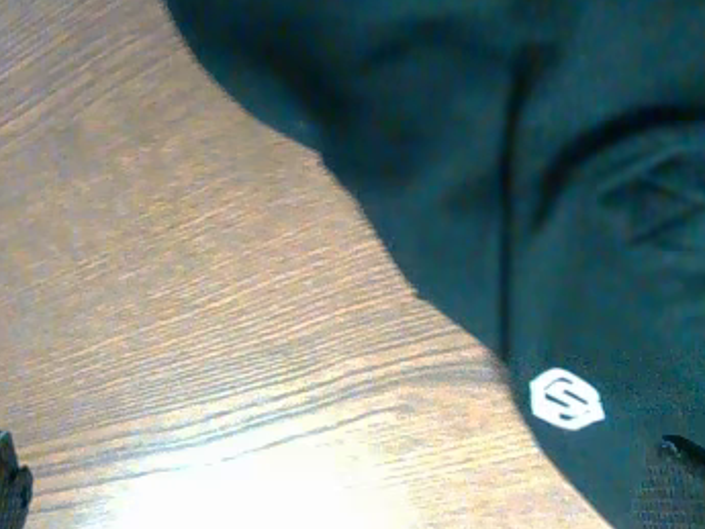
I'm trying to tell which is farther from the camera, pixel (117, 413) or pixel (685, 501).
Pixel (117, 413)
Depth reading at pixel (509, 52) (millimeters)?
213 mm
Along the viewing direction, how far away is pixel (693, 1) (millimeters)?
191 mm
Is pixel (360, 115) farther from the camera than pixel (68, 29)? Write 1 for yes and 0 for no.
0
What's the depth to pixel (266, 74) (millimeters)?
242 mm
How far apart are pixel (693, 1) and pixel (360, 115) in real space, point to point (millimeters)?
105 mm
